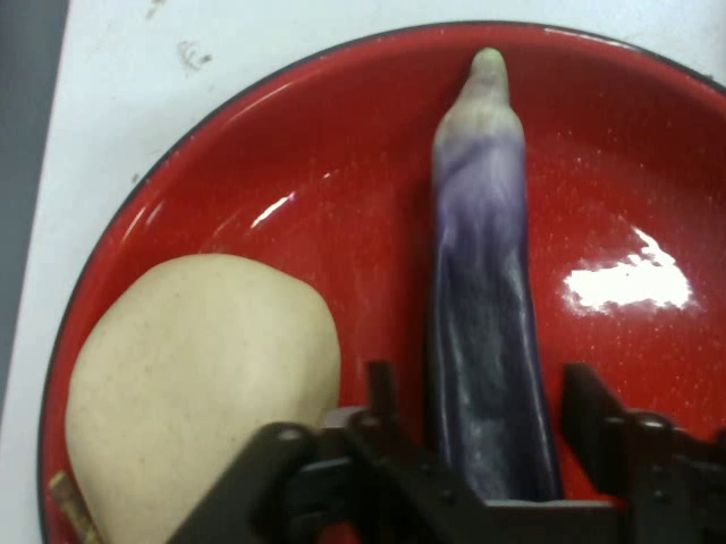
**Question:** The surface at 83,372 and the surface at 625,125: how much farther off is the second one?
A) 3 cm
B) 14 cm
C) 2 cm
D) 7 cm
**Answer:** A

**Question:** does the potato at pixel 199,381 sit closer to the lens than the surface at 405,350 does
A) No
B) Yes
**Answer:** B

**Question:** What is the distance between the camera and the surface at 118,194?
A) 26 cm
B) 45 cm
C) 15 cm
D) 77 cm
**Answer:** A

